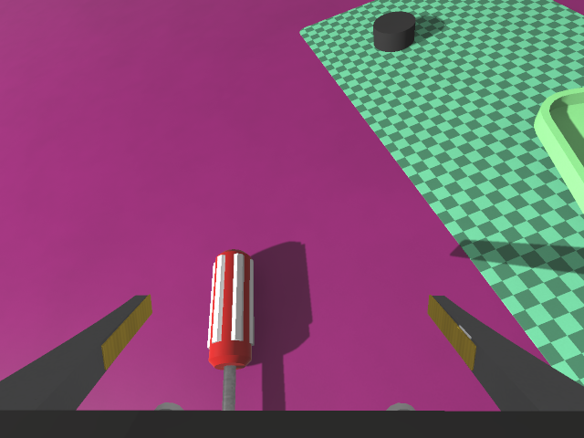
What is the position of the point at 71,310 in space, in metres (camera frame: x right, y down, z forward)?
(-0.146, 0.061, 0.229)

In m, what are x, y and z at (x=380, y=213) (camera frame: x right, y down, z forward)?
(0.056, -0.004, 0.222)

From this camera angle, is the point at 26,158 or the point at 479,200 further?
the point at 26,158

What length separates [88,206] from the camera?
28.3 cm

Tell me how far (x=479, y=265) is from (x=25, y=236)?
1.080 ft

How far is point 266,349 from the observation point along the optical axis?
18.9cm

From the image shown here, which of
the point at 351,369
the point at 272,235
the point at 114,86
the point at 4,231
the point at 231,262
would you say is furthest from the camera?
the point at 114,86

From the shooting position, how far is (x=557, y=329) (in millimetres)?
165

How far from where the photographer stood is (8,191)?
1.041ft

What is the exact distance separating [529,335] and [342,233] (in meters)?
0.108

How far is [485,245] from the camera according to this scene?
0.640 ft

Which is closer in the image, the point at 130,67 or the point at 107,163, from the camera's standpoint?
the point at 107,163

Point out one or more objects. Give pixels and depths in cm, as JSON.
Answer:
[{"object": "screwdriver", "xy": [231, 318], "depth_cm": 17.9}, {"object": "cap", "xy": [394, 31], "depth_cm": 30.1}]

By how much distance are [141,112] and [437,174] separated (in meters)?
0.281

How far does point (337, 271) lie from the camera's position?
20.6cm

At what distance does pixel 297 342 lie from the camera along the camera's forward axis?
187mm

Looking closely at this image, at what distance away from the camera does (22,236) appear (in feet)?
0.916

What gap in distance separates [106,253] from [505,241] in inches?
10.25
